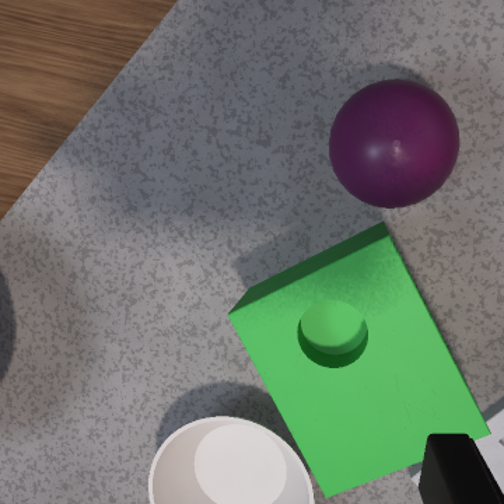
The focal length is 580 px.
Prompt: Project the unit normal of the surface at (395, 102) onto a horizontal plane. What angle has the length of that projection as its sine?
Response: 36 deg

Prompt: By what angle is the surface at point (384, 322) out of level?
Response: 0 deg

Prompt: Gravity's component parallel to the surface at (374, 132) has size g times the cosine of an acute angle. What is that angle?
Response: 69 deg

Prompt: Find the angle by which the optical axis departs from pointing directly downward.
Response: 14 deg

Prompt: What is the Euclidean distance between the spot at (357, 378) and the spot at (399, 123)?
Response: 4 inches

